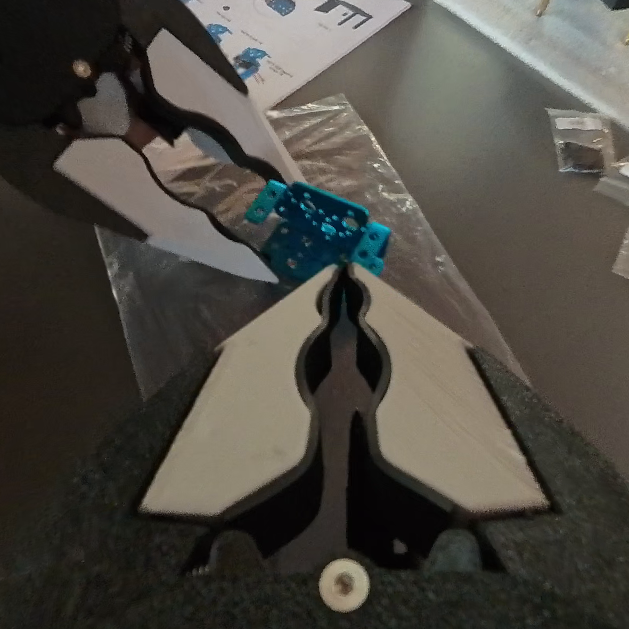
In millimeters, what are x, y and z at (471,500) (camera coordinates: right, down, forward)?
(24, 28, 63)

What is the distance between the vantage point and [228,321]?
8.89 inches

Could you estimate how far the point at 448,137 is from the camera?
0.278 metres

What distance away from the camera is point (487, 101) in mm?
292

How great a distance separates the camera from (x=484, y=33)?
12.74 inches

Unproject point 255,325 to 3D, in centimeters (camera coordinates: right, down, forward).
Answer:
(-1.4, 0.2, 10.5)

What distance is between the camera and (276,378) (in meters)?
0.089

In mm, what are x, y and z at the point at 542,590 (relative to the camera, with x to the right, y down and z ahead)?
(27, 33, 49)

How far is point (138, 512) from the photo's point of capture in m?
0.066

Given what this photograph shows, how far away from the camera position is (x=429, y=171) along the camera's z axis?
0.873 feet

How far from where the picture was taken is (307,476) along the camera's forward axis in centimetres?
7.0

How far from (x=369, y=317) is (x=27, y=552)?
0.075 m

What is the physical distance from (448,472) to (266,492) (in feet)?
0.095

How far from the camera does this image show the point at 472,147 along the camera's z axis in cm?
27.4
